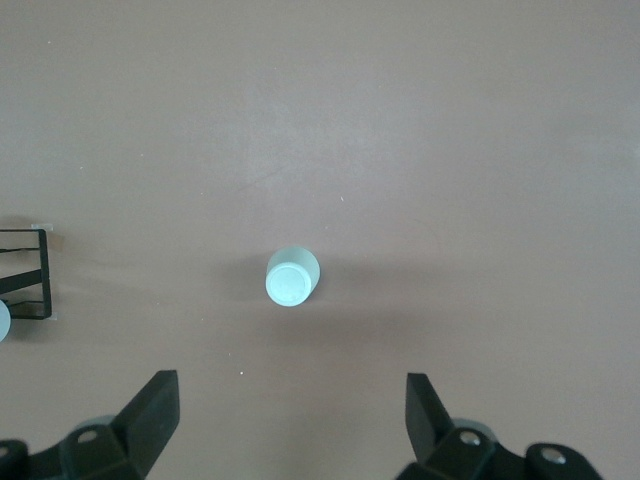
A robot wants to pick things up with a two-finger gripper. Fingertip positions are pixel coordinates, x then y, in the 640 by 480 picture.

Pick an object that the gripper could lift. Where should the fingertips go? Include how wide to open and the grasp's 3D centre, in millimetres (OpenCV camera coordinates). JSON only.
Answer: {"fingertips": [[262, 266], [320, 286]], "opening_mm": 79, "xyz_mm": [-40, 45, 503]}

